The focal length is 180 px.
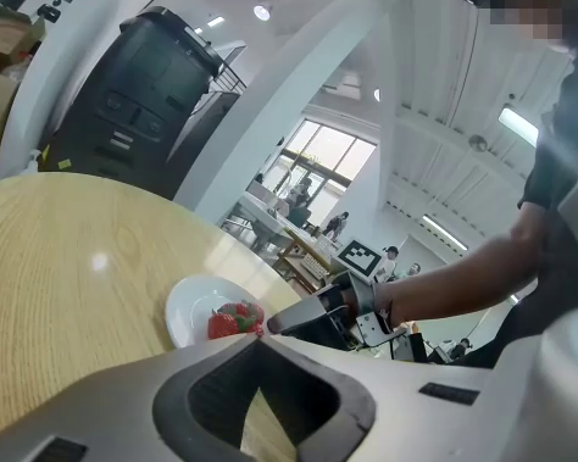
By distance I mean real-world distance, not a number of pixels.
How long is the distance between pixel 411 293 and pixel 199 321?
10.08 inches

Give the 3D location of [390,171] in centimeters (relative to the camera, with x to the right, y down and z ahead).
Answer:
(197.6, -115.2, 333.1)

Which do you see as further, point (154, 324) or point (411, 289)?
point (411, 289)

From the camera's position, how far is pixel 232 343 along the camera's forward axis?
0.08 meters

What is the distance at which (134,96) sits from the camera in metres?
0.52

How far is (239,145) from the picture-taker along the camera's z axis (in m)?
0.72

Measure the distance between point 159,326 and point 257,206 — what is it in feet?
2.59

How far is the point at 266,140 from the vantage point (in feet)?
2.65

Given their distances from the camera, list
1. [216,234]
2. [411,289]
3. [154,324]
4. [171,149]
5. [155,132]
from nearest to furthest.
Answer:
[154,324] < [411,289] < [216,234] < [155,132] < [171,149]

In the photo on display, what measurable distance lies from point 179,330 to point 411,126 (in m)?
2.79

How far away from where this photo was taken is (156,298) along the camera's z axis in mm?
148

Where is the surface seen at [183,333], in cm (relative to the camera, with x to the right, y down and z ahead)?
(-9.4, 9.4, 13.5)

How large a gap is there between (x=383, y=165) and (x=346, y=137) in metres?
2.32

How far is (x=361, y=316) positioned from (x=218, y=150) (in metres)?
0.82

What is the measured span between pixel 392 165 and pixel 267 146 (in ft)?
10.45

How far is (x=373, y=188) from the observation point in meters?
4.77

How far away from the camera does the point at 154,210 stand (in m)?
0.30

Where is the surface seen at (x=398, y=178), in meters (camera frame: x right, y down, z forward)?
(2.249, -1.077, 3.526)

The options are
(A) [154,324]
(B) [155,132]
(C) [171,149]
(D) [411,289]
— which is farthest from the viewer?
(C) [171,149]

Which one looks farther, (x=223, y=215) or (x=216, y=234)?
(x=223, y=215)

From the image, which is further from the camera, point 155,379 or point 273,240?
point 273,240

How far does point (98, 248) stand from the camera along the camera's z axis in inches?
5.25

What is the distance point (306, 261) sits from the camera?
959mm
